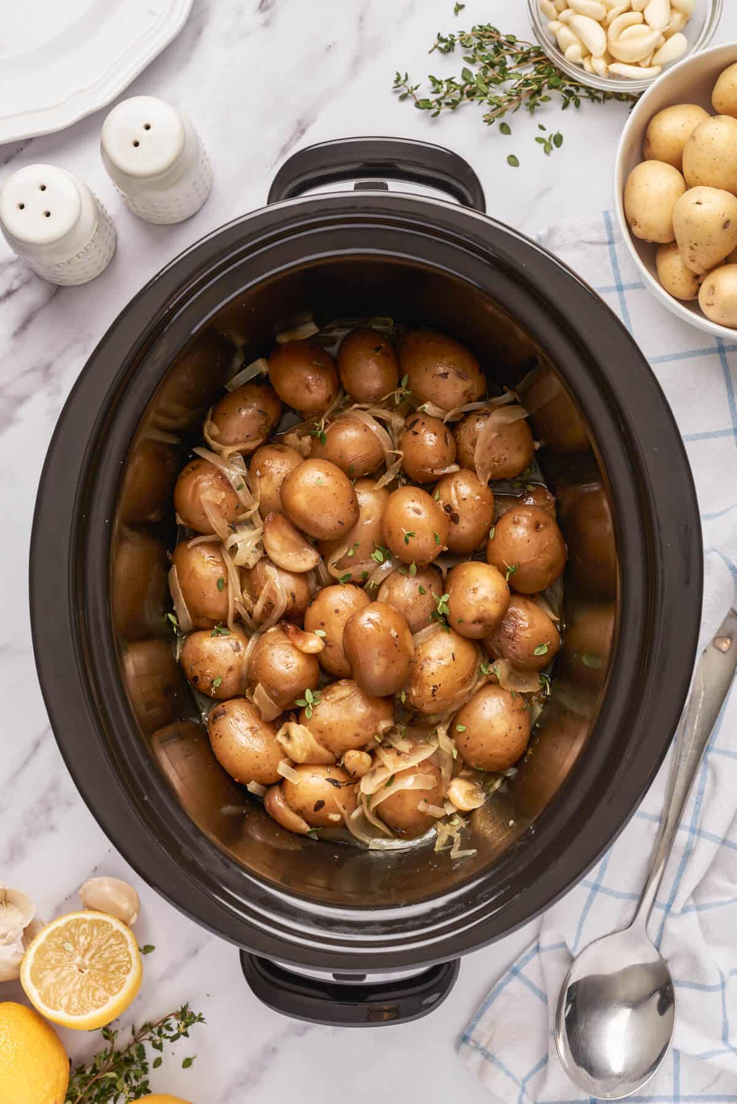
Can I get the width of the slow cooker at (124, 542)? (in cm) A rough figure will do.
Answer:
29
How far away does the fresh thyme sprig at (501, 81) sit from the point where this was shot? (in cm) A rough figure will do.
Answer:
68
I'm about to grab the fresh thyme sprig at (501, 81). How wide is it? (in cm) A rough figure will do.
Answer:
7
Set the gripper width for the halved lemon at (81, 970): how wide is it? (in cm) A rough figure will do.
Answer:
6
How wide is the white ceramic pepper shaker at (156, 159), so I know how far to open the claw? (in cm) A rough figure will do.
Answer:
5
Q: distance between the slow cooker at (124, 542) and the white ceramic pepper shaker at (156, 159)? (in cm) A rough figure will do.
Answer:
19
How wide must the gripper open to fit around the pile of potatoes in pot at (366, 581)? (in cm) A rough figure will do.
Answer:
18
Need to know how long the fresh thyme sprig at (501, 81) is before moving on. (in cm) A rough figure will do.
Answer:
12
